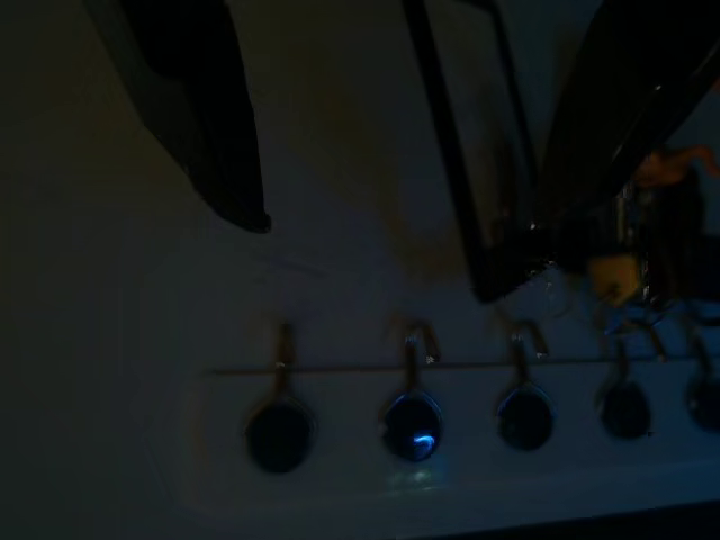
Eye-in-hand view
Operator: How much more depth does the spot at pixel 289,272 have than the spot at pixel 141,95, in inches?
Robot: 3.0
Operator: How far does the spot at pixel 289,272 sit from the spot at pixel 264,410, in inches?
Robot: 1.7
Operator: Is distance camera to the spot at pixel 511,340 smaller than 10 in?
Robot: Yes.
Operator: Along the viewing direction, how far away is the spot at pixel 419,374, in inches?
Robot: 5.9
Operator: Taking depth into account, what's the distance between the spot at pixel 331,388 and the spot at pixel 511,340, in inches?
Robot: 2.6
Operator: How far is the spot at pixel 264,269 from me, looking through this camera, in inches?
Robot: 5.6
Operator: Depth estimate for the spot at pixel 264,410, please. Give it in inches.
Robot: 5.3
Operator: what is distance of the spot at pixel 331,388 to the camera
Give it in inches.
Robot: 5.6
